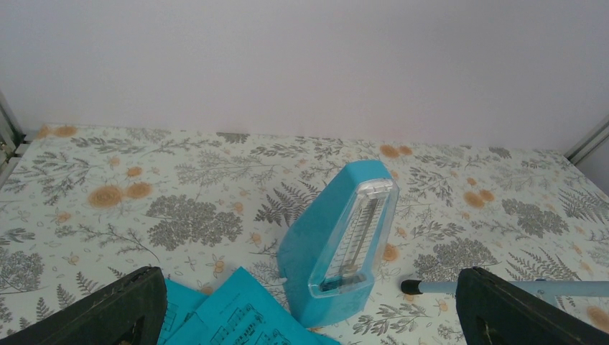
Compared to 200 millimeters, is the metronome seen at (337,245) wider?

no

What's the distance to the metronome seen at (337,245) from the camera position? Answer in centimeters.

29.2

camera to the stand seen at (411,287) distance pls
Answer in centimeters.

40.5

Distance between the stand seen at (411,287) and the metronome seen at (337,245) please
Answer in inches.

6.9

